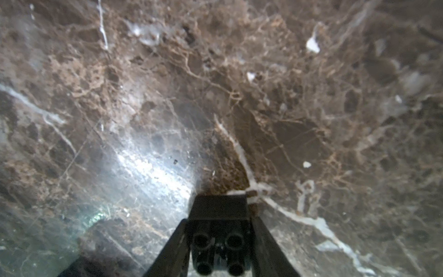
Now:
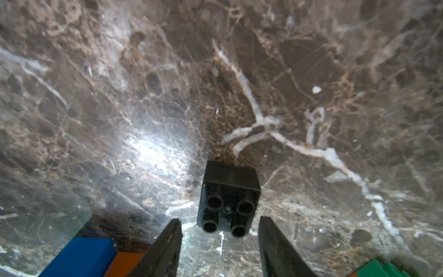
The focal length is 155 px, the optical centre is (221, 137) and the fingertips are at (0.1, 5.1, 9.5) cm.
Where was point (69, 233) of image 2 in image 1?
[52, 273]
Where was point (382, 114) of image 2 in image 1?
[370, 192]
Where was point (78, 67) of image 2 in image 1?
[92, 123]
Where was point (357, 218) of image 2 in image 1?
out of view
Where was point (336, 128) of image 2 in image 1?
[326, 200]
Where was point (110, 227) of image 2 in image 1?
[95, 271]
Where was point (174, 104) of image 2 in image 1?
[174, 163]
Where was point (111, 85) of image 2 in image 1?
[119, 141]
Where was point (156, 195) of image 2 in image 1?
[146, 244]
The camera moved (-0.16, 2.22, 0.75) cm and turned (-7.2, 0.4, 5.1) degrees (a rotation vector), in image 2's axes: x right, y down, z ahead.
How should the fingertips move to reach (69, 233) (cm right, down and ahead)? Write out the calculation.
Match in image 1: (52, 273)
Lens distortion: small, but non-square pixels can throw off triangulation
Depth by eye ≈ 12.6 cm
Right of the camera ≈ -12.4 cm
Down from the camera ≈ 7.3 cm
Offset = (right, down, depth) - fingertips = (-12.4, 7.3, 12.6) - (0.1, 5.1, 9.5) = (-12.5, 2.2, 3.1) cm
Between the fingers? no
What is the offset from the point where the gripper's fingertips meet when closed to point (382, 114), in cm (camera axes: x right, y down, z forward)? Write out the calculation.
Match in image 1: (370, 192)
Lens distortion: small, but non-square pixels can throw off triangulation
Depth by eye ≈ 8.5 cm
Right of the camera = (x - centre x) × depth / focal length = (382 - 221) × 8.5 / 155 = 8.8 cm
Down from the camera = (y - centre y) × depth / focal length = (114 - 137) × 8.5 / 155 = -1.3 cm
Offset = (right, down, depth) - fingertips = (8.8, -1.3, 8.5) - (0.1, 5.1, 9.5) = (8.7, -6.4, -1.0) cm
Between the fingers? no
